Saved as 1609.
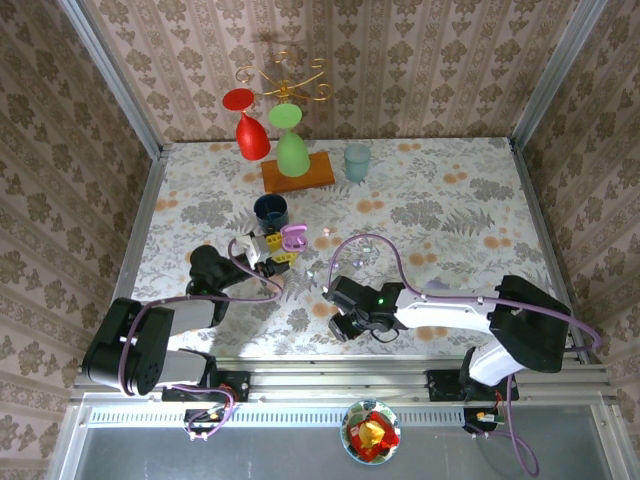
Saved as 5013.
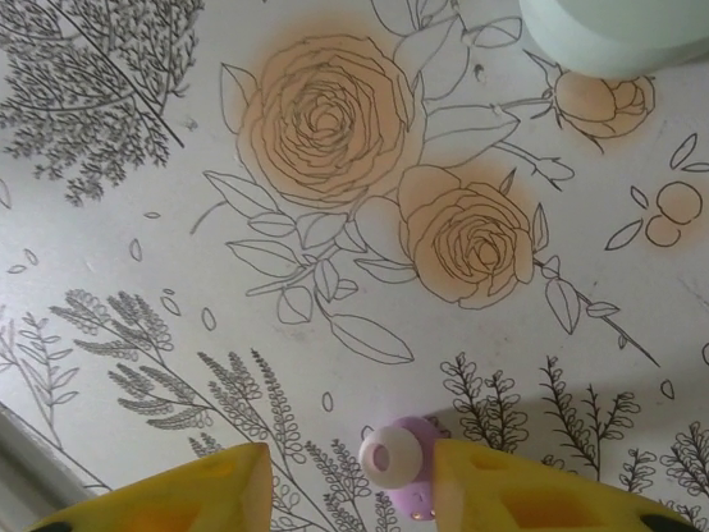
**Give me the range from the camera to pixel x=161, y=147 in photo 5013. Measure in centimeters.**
11.8

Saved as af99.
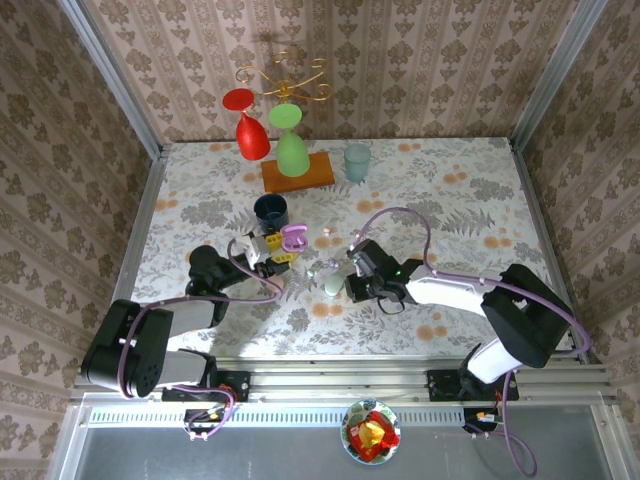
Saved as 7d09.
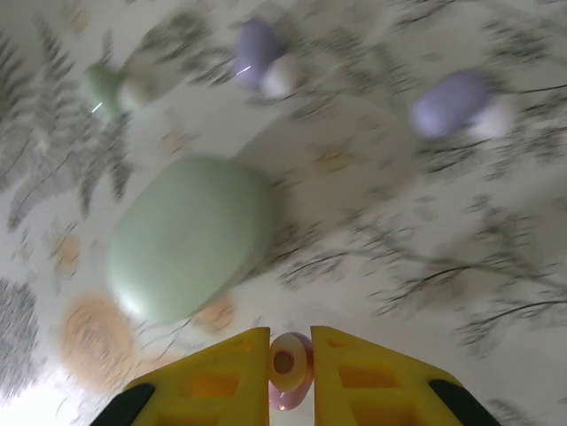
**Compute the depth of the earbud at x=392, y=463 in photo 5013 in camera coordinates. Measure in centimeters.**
9.9

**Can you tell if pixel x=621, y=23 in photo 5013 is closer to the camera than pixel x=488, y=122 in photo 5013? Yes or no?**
yes

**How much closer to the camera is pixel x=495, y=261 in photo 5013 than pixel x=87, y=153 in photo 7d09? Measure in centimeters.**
4.0

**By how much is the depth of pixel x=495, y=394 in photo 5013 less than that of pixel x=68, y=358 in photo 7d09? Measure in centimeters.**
4.0

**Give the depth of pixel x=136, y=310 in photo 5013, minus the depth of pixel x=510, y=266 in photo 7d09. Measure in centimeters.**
2.2

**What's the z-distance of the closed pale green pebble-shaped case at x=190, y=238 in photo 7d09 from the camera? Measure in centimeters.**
10.2

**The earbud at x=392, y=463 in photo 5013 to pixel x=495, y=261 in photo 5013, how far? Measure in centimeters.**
4.7

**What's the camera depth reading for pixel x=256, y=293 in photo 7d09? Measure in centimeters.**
12.4

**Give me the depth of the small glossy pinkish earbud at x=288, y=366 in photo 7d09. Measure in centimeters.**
8.7

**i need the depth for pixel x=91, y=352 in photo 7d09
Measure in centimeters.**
14.6

